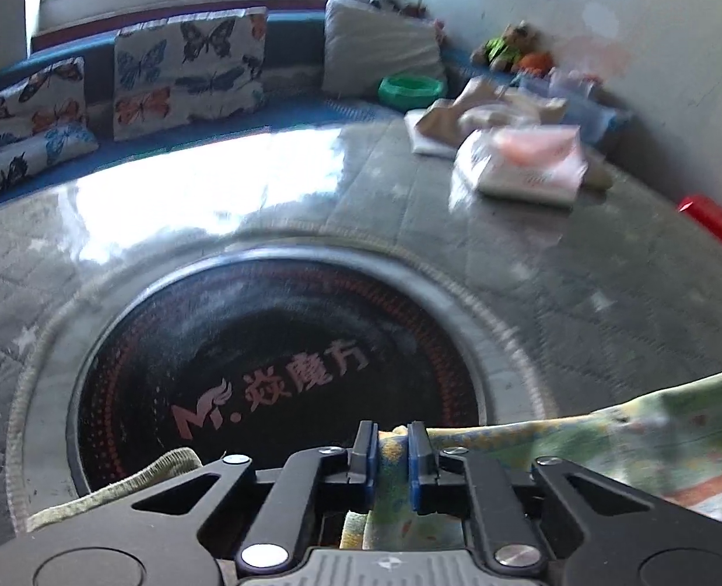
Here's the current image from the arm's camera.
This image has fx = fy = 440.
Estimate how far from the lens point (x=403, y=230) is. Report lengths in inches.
Depth: 13.7 inches.
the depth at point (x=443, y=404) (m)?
0.222 metres from the camera.
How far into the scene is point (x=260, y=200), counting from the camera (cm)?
Its depth is about 36.7 centimetres.
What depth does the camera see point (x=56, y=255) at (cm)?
Its depth is about 28.7 centimetres.
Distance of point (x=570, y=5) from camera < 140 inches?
yes
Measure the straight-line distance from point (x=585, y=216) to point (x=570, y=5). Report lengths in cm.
Estimated: 168.8 centimetres.
